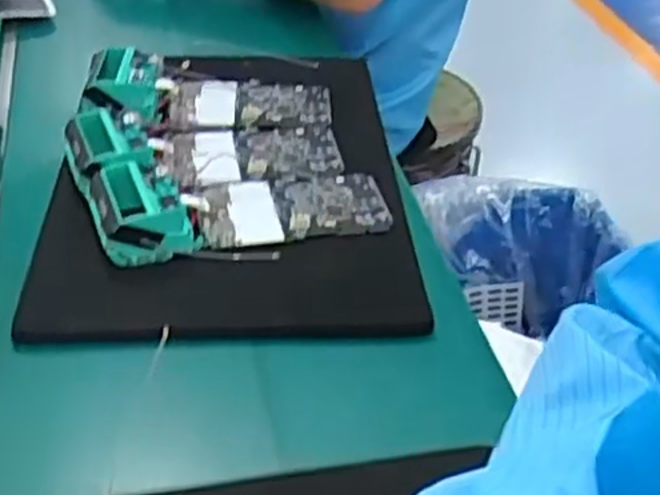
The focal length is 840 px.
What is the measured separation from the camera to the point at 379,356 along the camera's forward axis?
0.511m

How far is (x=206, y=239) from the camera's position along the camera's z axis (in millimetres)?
547

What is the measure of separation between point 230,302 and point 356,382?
93 millimetres

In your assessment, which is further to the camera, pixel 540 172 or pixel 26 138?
pixel 540 172

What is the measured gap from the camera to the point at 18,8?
786mm

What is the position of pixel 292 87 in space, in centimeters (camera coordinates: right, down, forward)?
(-3.1, -13.4, 69.9)

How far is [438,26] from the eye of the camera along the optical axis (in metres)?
0.942

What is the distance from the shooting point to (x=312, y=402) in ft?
1.697

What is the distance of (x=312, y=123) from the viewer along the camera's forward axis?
664mm

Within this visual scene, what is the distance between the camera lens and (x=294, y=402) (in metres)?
0.515

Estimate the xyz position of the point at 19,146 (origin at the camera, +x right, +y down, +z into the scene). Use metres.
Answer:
(-0.304, -0.099, 0.816)

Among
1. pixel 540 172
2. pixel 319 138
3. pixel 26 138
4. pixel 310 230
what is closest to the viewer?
pixel 310 230

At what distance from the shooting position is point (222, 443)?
517 millimetres

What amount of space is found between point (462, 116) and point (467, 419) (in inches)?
27.84

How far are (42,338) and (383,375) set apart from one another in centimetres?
20.5

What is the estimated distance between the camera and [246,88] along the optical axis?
27.37 inches

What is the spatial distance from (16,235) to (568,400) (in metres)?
0.677

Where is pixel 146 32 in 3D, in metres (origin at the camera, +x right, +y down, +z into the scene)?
(-0.182, -0.213, 0.828)

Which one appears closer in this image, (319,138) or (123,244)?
(123,244)

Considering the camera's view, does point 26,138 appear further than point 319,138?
Yes

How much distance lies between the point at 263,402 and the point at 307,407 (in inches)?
1.08

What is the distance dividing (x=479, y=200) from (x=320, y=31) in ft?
0.788

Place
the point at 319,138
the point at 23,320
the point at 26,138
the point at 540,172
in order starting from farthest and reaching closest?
the point at 540,172
the point at 26,138
the point at 319,138
the point at 23,320
